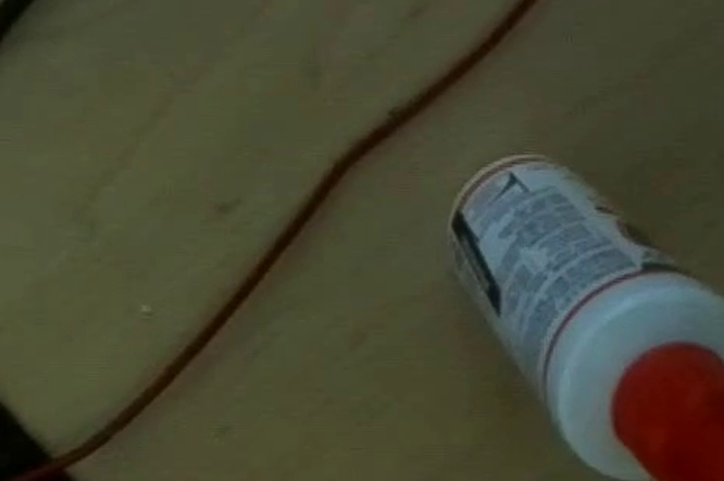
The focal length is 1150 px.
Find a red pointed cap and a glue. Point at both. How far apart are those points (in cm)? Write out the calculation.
Red pointed cap: at (682, 405), depth ≈ 19.5 cm
Glue: at (627, 339), depth ≈ 20.4 cm
Difference across the image ≈ 1.4 cm
Depth difference = 20.4 - 19.5 = 0.9 cm
Distance = √(difference across the image² + depth difference²) = √(1.4² + 0.9²) = 1.7 cm
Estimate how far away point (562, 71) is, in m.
0.284
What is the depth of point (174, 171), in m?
0.273
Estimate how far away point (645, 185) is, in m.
0.303
